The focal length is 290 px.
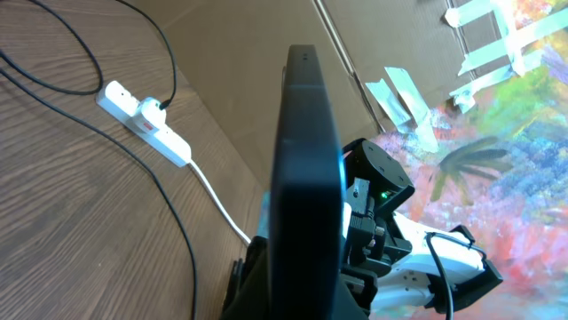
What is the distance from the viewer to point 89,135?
43.5cm

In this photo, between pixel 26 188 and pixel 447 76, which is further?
pixel 447 76

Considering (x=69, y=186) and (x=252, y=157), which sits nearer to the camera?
(x=69, y=186)

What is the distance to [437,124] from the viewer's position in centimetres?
93.0

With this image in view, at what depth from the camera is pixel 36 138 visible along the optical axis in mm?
358

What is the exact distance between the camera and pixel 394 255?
30.2 cm

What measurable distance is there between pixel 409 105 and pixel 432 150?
19.2cm

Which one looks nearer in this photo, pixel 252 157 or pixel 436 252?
pixel 436 252

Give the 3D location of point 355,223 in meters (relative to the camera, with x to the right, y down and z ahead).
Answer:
(0.043, 0.039, 0.177)

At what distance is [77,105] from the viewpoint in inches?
17.38

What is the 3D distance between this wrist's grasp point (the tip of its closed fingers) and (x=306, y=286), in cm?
3.7

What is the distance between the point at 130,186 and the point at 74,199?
9.8 centimetres

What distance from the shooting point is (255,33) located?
0.82m

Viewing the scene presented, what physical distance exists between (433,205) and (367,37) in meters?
0.65

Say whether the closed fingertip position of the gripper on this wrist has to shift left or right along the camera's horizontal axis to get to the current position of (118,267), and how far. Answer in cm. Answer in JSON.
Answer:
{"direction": "left", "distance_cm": 21.7}

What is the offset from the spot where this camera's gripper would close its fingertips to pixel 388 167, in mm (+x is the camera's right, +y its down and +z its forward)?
(93, -27, 161)

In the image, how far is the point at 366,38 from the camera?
819mm

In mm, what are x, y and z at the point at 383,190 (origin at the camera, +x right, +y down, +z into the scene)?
(84, 26, 245)

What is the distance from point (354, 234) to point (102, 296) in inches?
12.83

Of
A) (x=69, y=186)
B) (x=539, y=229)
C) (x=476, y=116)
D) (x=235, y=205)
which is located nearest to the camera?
(x=69, y=186)

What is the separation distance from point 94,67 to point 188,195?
11.49 inches

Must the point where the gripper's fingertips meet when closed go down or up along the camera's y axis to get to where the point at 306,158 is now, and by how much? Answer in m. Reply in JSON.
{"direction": "up", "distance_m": 0.034}

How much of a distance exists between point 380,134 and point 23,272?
2.913 feet

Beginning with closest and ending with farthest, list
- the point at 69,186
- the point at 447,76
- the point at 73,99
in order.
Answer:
the point at 69,186, the point at 73,99, the point at 447,76

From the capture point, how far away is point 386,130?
36.59 inches

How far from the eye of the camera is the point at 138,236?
0.43 meters

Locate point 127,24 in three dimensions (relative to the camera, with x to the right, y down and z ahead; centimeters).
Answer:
(-38.6, -33.3, 70.0)
